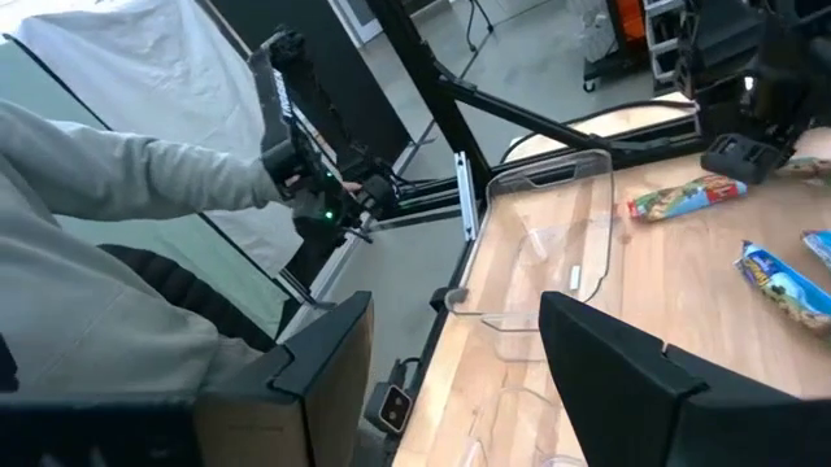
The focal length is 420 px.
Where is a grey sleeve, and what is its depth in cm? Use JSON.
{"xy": [105, 175], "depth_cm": 55.6}
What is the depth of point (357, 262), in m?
2.670
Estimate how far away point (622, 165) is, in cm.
63.4
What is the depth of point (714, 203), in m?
0.507
